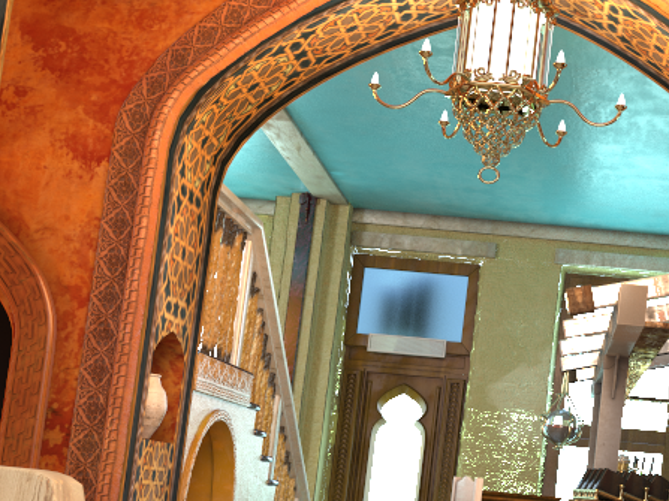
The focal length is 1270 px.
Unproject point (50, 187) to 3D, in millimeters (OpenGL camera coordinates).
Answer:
(-1561, 330, -7612)

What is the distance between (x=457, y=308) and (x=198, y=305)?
7103 millimetres

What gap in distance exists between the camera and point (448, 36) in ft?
30.6

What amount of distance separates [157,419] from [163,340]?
0.54m

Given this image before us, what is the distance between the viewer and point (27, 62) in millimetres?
7779

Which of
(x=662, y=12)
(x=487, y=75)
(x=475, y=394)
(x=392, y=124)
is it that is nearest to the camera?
(x=487, y=75)

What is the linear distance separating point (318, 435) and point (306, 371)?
0.75 m

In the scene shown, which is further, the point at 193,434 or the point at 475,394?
the point at 475,394

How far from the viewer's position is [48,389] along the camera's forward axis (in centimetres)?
738

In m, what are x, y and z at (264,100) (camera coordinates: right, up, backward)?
(-0.43, 0.93, -8.41)

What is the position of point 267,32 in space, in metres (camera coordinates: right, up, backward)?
(-0.37, 1.22, -7.55)

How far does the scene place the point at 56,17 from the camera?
7.80m

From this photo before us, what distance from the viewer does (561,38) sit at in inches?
355

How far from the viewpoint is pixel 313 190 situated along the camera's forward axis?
1452 cm

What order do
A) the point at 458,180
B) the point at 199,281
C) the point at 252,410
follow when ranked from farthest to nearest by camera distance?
1. the point at 458,180
2. the point at 252,410
3. the point at 199,281

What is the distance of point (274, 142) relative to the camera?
41.7 feet

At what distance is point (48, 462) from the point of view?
730cm

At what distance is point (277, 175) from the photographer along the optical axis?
46.6 feet

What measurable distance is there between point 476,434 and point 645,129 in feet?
16.6

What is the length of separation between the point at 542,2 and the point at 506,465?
9042mm

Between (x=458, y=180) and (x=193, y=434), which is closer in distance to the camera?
(x=193, y=434)

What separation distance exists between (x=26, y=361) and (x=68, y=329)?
0.28 m

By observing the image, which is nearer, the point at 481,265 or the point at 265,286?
the point at 265,286
